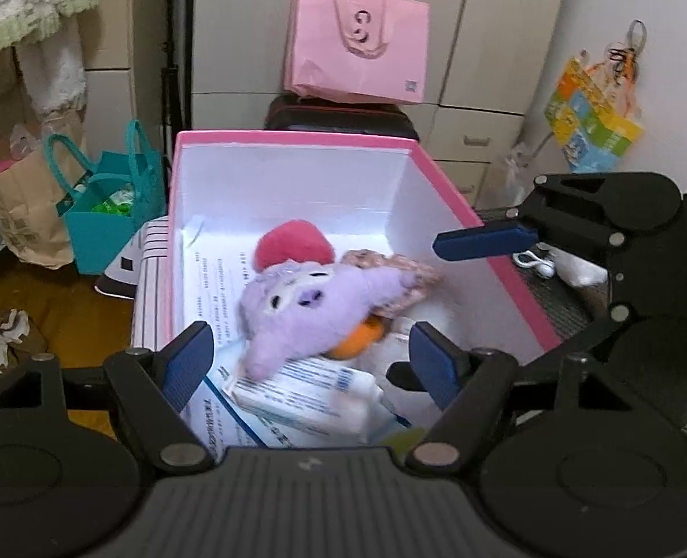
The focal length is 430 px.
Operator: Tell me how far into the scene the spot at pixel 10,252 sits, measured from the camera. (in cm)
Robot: 108.1 centimeters.
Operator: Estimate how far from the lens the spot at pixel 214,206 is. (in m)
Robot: 0.358 meters.
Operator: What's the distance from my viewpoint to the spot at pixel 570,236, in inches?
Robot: 7.1 inches.
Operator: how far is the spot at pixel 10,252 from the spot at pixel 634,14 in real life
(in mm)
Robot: 1936 millimeters.
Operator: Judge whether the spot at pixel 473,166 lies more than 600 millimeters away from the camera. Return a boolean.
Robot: True
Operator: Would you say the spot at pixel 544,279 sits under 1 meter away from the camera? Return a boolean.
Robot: True
